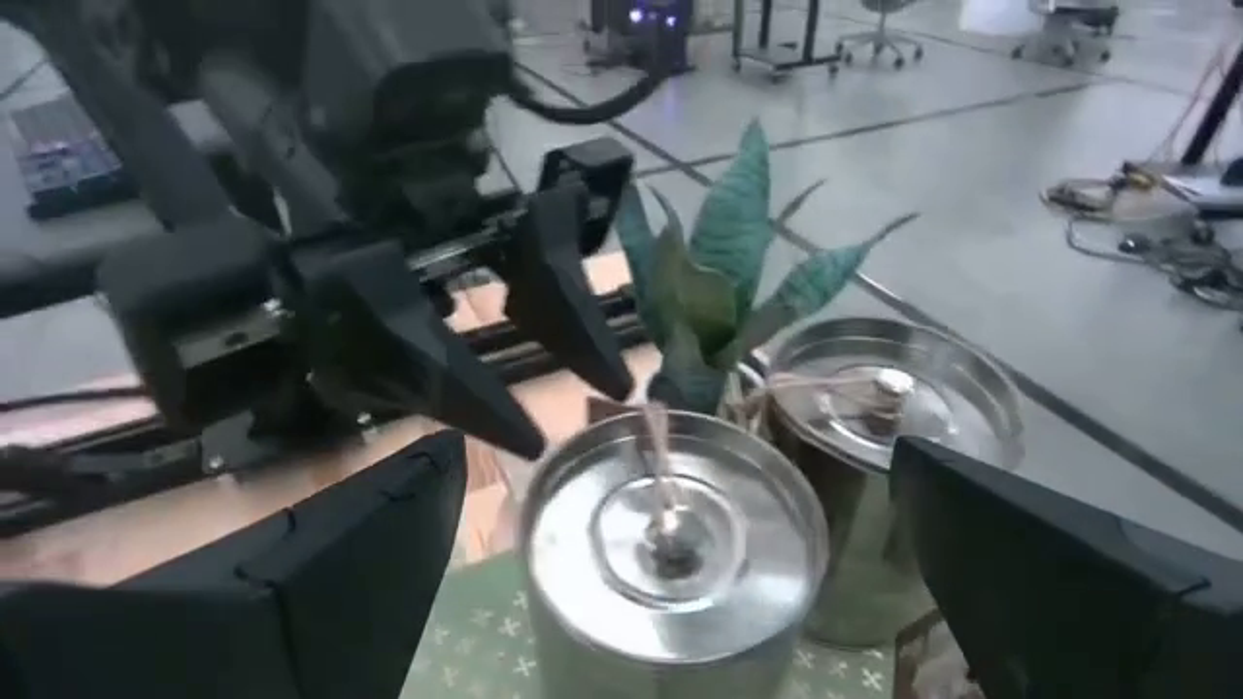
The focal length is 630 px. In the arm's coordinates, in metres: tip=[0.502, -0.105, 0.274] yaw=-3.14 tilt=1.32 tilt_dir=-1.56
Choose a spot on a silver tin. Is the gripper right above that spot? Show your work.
Silver tin: pixel (649, 632)
Where the gripper would land: (677, 632)
Offset right in the image ~ -0.006 m
Offset up in the image ~ 0.001 m
Image right, in the arm's axes = (cos(yaw), sin(yaw)) = (cos(-3.14), sin(-3.14)) = (-1.000, -0.002)
Image up, in the arm's axes = (-sin(yaw), cos(yaw)) = (0.002, -1.000)
Move = offset right * image right + offset up * image up = -0.006 * (-1.000, -0.002) + 0.001 * (0.002, -1.000) = (0.006, -0.001) m
New position = tip + move = (0.502, -0.105) + (0.006, -0.001) = (0.508, -0.106) m
Distance to move = sqrt(0.006**2 + (-0.001)**2) = 0.006 m
Lined up (within 0.02 m)? 0.006 < 0.02, so yes
